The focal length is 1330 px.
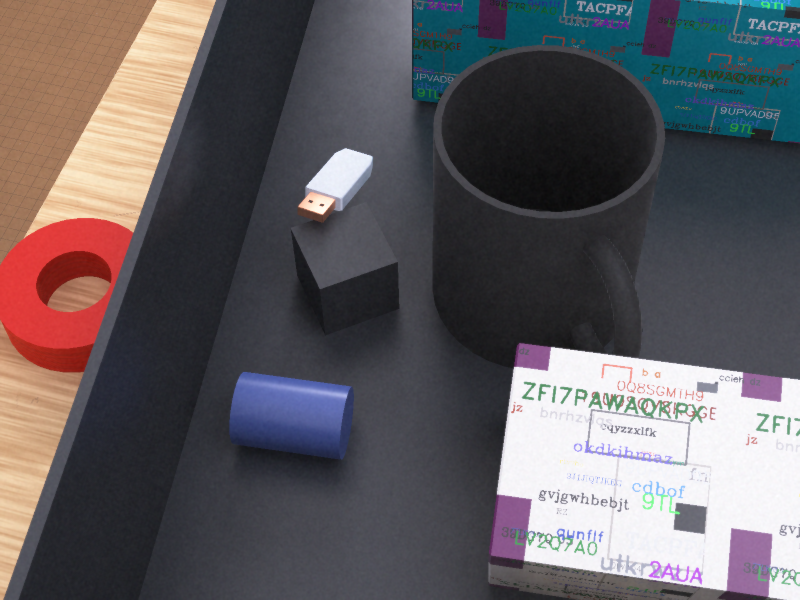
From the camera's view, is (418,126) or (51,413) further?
(418,126)

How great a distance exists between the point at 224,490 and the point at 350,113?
0.673 feet

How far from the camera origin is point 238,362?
0.560 m

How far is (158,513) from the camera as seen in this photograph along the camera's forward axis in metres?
0.514

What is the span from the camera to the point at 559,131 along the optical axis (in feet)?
1.820

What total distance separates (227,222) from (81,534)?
17.7 centimetres

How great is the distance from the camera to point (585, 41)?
592 mm

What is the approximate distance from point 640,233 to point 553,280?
0.132 feet

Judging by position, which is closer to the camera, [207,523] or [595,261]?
[595,261]

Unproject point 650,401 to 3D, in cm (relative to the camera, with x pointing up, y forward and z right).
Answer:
(-3.4, 45.1, 8.5)

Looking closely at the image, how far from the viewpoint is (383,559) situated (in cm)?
50.9

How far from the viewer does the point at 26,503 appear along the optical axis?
528mm

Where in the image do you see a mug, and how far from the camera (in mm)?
(544, 161), 572 mm

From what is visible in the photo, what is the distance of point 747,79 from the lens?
0.594m

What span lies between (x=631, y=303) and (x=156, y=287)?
6.67 inches

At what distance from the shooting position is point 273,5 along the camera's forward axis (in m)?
0.595

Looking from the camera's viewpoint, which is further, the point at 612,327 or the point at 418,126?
the point at 418,126

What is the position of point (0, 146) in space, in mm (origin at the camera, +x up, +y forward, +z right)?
(179, 1549, -466)
